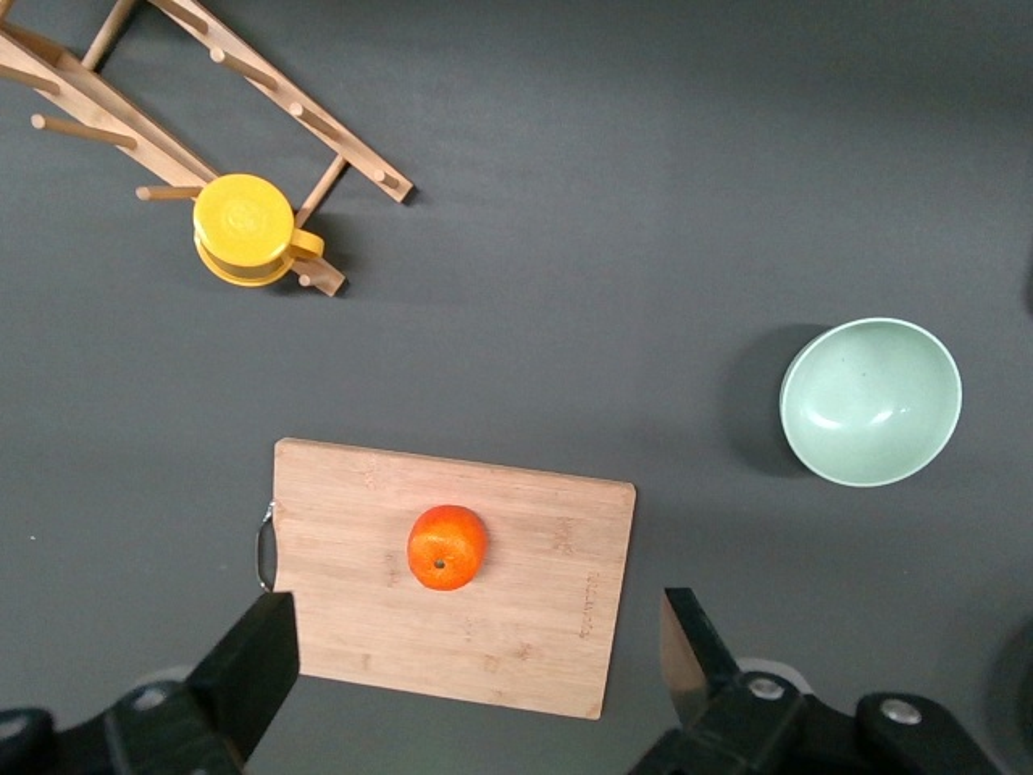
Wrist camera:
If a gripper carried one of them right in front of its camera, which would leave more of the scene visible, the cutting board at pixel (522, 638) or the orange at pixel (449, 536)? the orange
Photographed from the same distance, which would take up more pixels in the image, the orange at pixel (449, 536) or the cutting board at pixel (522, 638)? the cutting board
